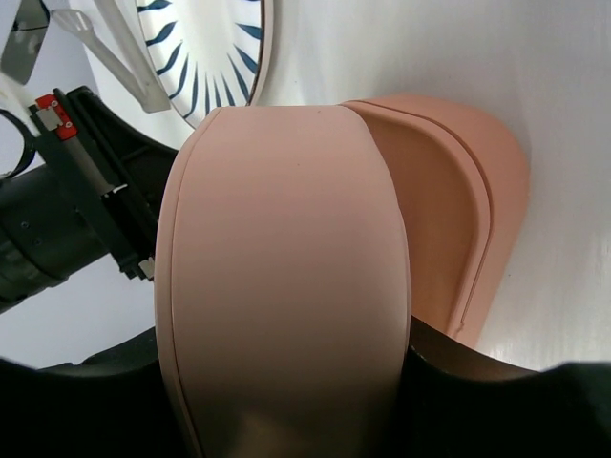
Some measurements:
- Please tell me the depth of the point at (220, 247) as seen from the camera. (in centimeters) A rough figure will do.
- Approx. 7 centimeters
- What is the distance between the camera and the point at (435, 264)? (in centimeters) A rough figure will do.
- Approx. 15 centimeters
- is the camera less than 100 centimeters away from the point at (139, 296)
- Yes
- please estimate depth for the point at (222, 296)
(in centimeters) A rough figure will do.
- Approx. 7 centimeters
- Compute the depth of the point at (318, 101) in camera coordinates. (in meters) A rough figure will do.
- Approx. 0.24 meters
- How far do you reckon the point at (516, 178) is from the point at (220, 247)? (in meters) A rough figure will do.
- Approx. 0.13 meters
